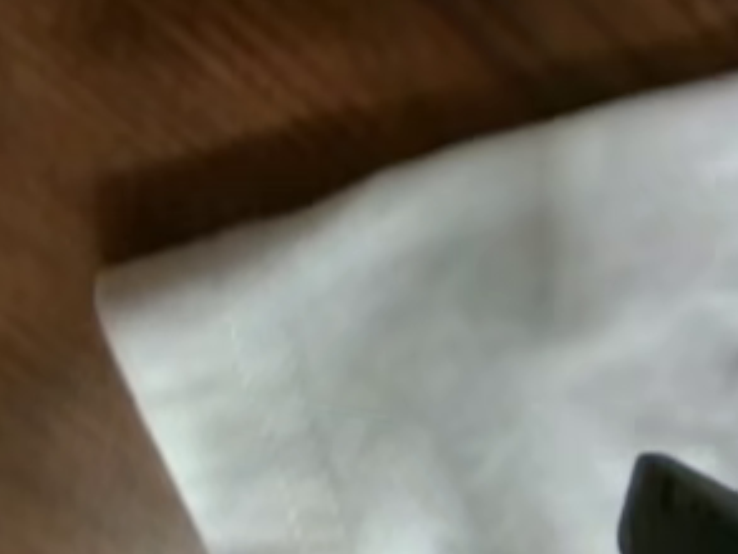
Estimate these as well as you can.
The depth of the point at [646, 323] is 12.0 cm.
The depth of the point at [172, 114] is 9.4 cm.
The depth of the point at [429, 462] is 12.2 cm.
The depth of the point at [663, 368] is 12.4 cm.
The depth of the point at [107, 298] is 10.1 cm.
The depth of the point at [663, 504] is 9.6 cm.
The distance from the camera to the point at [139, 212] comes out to 9.8 cm.
